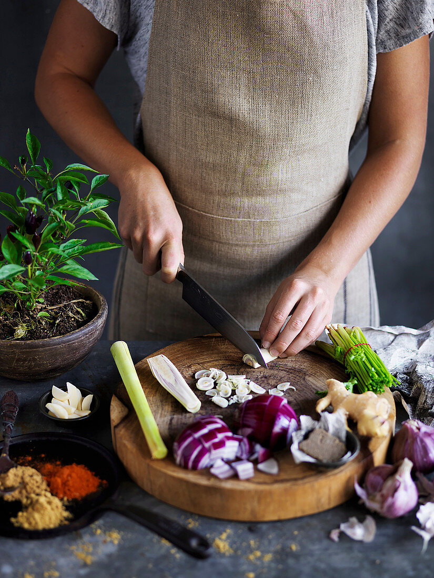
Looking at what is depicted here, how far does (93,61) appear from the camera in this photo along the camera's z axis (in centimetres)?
137

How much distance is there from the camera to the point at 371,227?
4.11ft

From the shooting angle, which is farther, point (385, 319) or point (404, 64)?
point (385, 319)

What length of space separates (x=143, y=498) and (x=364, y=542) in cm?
35

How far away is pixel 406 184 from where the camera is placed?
1.31 metres

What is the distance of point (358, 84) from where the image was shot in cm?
124

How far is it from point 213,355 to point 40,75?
96 centimetres

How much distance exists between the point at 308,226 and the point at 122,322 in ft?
2.30

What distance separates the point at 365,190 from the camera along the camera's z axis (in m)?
1.28

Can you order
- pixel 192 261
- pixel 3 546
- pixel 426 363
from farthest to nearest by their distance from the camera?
pixel 192 261, pixel 426 363, pixel 3 546

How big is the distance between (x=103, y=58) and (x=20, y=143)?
0.66 meters

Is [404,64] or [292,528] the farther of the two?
[404,64]

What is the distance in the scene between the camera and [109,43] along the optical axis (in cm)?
135

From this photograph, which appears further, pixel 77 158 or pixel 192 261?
pixel 77 158

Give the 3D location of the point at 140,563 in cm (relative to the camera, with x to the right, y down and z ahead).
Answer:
(-11, 39, 67)

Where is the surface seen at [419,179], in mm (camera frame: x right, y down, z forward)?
(880, -476, 2068)

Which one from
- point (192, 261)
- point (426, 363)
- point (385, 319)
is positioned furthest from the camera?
point (385, 319)

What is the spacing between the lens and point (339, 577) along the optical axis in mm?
658

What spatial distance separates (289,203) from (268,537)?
0.83 m

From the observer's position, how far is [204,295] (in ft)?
3.57

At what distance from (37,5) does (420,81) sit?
1.34 metres

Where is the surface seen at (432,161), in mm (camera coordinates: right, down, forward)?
(924, -546, 2039)

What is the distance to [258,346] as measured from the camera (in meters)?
1.08
